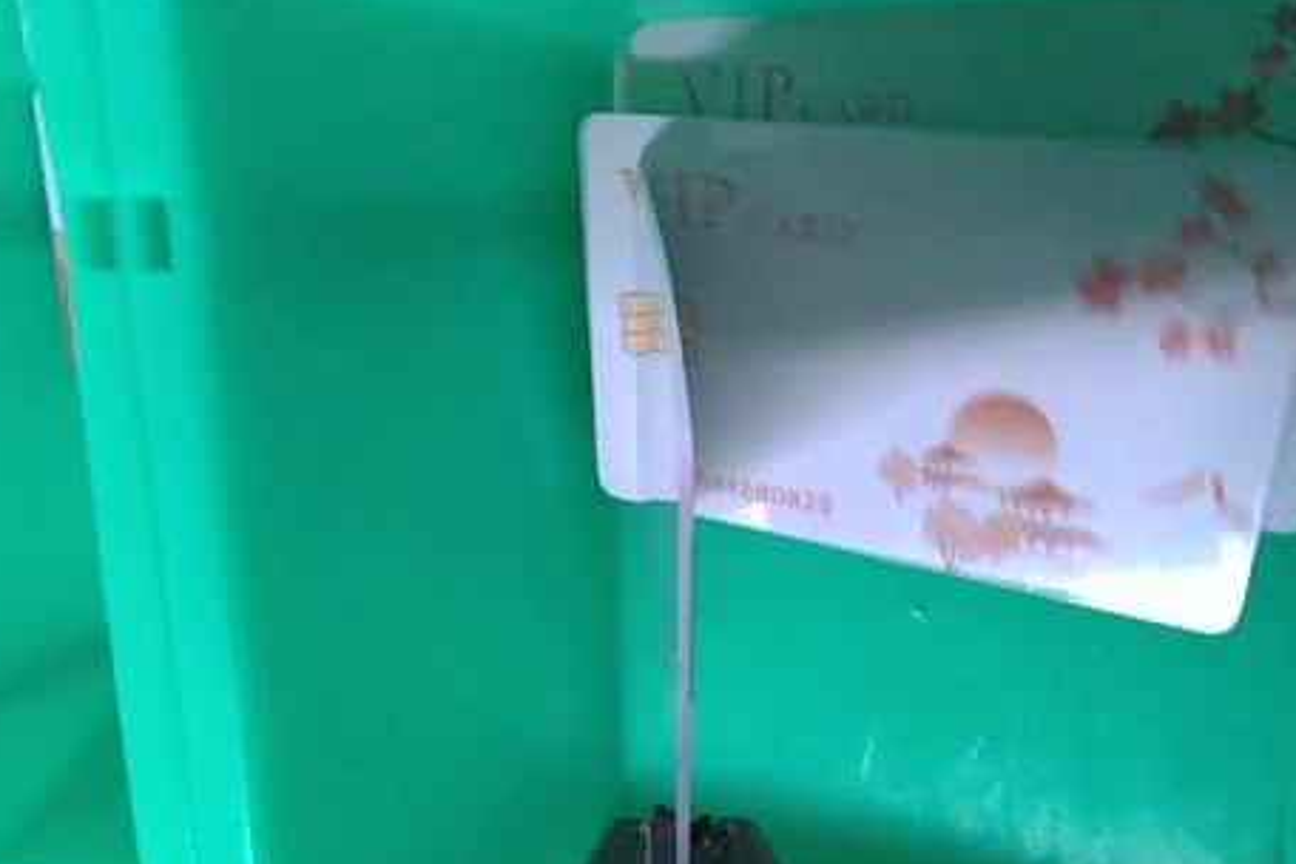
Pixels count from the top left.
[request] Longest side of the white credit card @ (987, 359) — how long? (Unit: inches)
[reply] It's 3.4 inches long.
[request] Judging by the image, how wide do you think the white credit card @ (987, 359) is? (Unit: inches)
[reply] It's about 2.0 inches across.
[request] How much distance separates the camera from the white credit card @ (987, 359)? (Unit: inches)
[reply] The depth is 5.1 inches.
